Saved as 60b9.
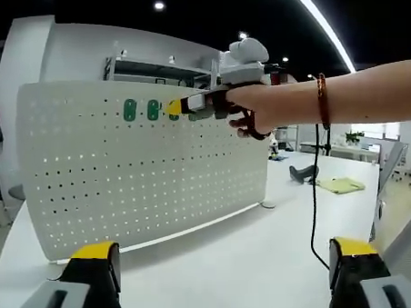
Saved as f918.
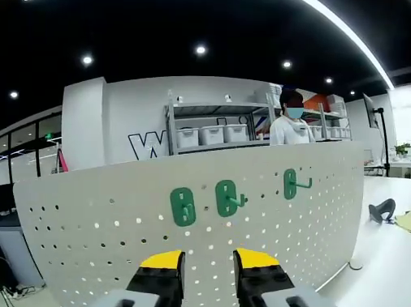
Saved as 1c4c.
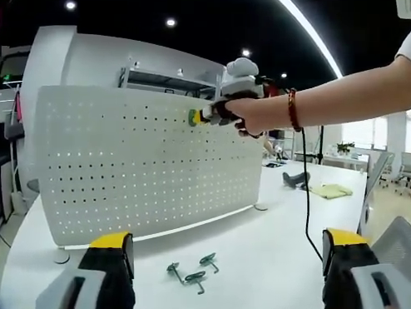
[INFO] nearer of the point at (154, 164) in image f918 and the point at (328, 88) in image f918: the point at (154, 164) in image f918
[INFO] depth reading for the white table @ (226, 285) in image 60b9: 29.6cm
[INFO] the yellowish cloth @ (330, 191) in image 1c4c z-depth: 76.5cm
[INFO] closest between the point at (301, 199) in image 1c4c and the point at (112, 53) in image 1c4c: the point at (301, 199) in image 1c4c
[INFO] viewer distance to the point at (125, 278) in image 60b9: 29.7cm
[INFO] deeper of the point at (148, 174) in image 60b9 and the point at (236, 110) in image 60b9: the point at (148, 174) in image 60b9
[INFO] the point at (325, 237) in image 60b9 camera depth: 41.3cm
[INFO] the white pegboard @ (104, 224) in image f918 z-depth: 15.4cm
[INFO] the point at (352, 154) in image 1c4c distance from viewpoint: 267.6cm
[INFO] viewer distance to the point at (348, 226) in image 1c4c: 41.9cm
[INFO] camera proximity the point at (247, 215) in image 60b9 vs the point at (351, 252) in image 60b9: the point at (351, 252) in image 60b9
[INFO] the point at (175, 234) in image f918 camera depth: 17.6cm
